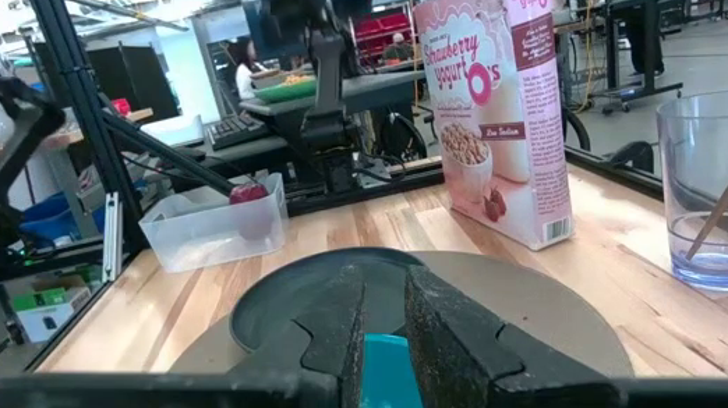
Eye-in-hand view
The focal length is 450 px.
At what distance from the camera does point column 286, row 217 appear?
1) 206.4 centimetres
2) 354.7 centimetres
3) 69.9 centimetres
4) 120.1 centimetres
3) 69.9 centimetres
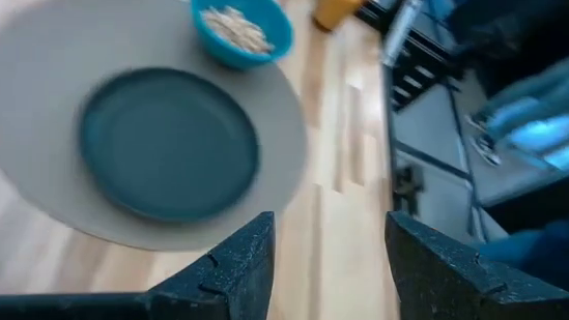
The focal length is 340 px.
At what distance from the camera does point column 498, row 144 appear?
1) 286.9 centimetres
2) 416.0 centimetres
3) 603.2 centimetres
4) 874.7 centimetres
1) 286.9 centimetres
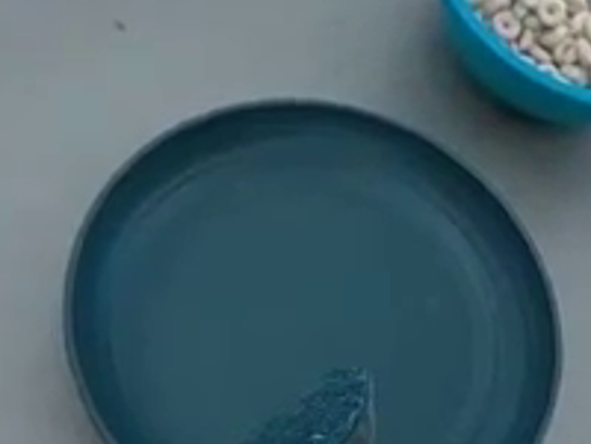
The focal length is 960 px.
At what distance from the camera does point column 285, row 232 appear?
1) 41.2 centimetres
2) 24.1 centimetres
1) 41.2 centimetres
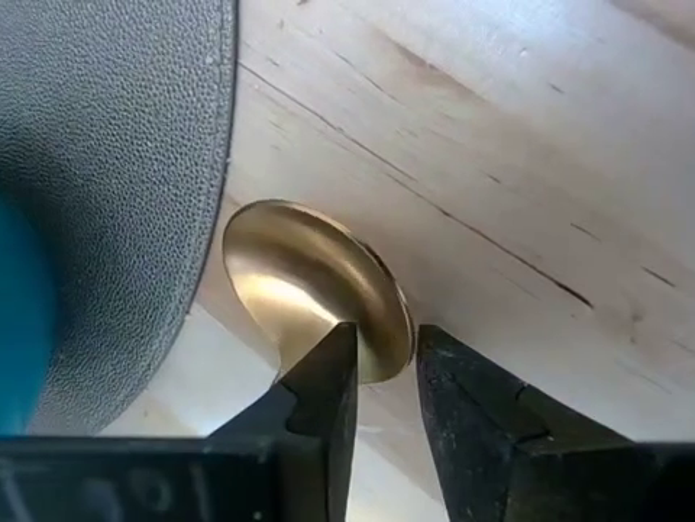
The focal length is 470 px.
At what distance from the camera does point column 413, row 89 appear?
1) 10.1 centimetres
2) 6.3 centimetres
1) 10.1 centimetres
